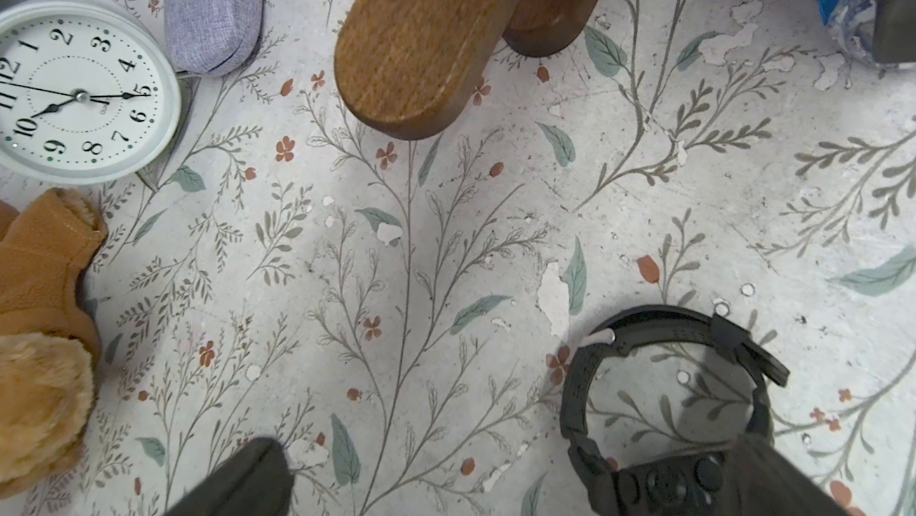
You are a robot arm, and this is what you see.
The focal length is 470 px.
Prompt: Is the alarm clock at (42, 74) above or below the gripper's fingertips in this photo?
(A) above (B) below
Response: (A)

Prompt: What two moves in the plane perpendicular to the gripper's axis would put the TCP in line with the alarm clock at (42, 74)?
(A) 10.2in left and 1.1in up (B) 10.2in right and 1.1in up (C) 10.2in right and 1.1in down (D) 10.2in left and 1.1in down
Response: (A)

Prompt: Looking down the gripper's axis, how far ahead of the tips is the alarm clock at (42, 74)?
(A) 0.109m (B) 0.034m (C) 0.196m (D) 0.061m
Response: (C)

